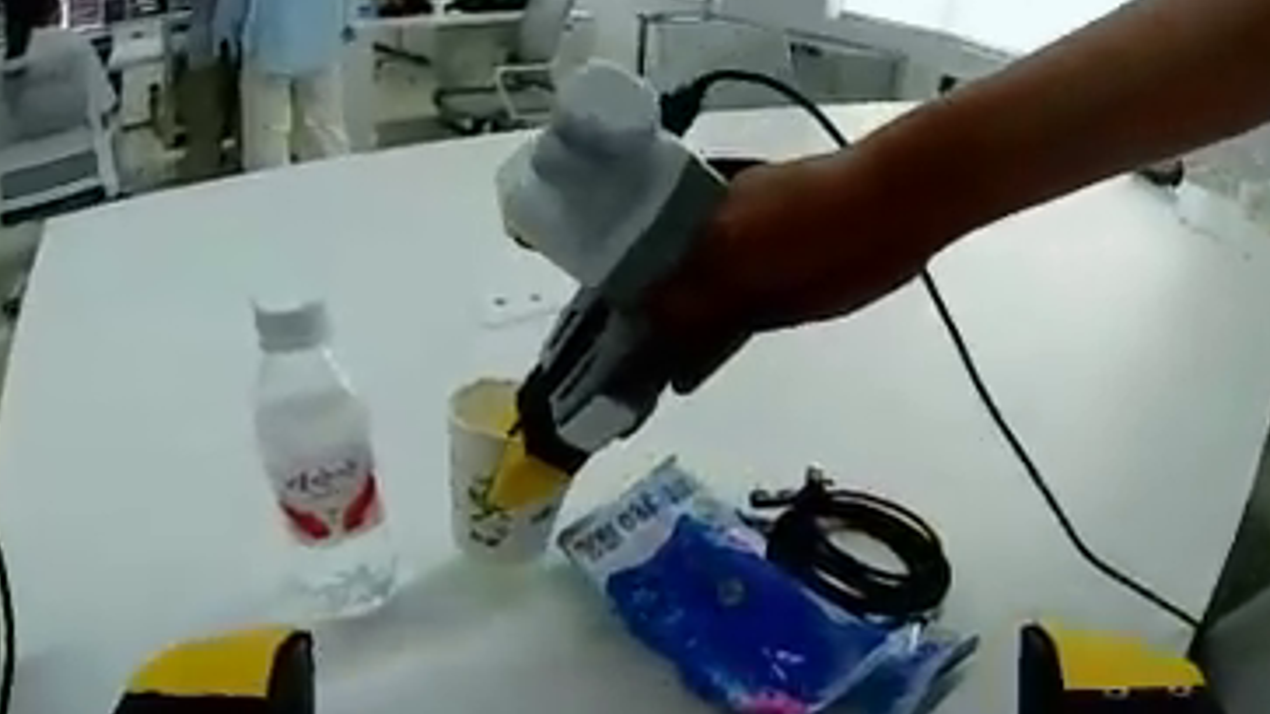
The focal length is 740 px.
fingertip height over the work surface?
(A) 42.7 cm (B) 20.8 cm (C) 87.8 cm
B

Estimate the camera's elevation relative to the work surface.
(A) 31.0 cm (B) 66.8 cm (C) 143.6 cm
A

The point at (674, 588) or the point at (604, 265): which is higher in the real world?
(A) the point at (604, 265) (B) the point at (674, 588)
A

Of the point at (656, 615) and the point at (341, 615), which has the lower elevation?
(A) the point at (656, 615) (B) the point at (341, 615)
B

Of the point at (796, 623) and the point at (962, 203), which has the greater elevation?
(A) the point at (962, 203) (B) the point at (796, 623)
A

